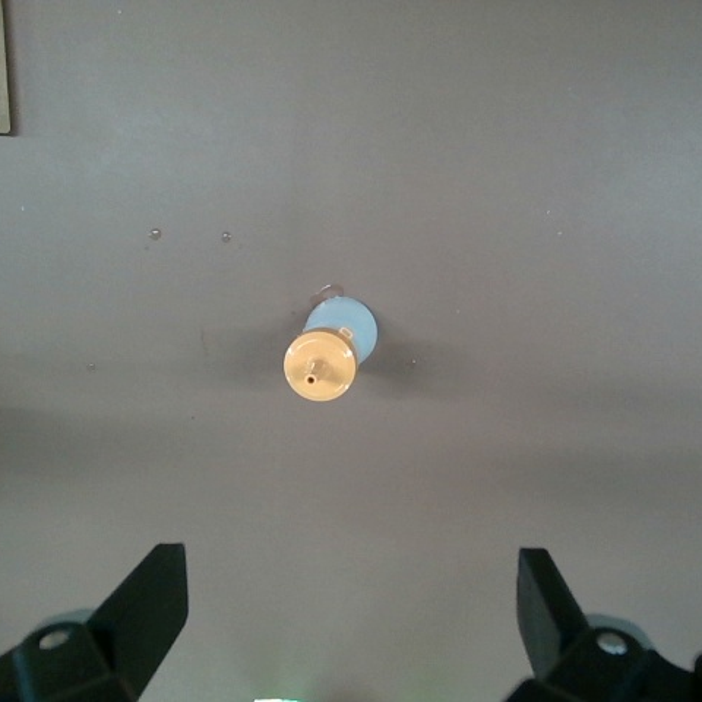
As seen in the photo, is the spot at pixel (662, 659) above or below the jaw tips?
below
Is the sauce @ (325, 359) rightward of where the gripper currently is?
no
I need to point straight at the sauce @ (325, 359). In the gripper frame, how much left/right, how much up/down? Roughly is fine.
left by 0.04 m and up by 0.03 m
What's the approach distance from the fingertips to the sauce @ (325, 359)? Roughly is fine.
0.25 m
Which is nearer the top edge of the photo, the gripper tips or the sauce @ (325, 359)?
the sauce @ (325, 359)
